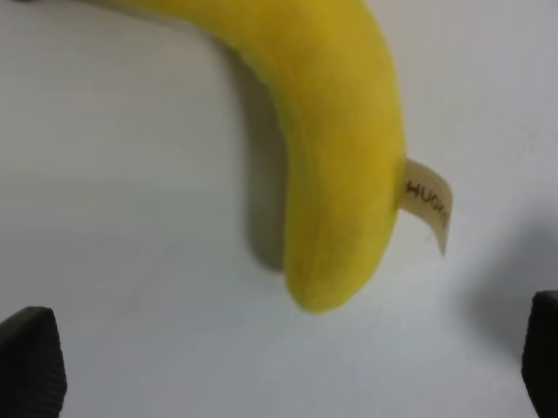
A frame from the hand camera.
What's the distance to the spot at (551, 47) from the camera position?
A. 26 cm B. 14 cm
A. 26 cm
Is the banana at (330, 151) at less than 10 cm from the camera?
A. Yes B. No
B. No
Is the spot at (436, 337) nearer the camera than the spot at (348, 162), or is it the reverse?
A. the spot at (436, 337) B. the spot at (348, 162)
B. the spot at (348, 162)
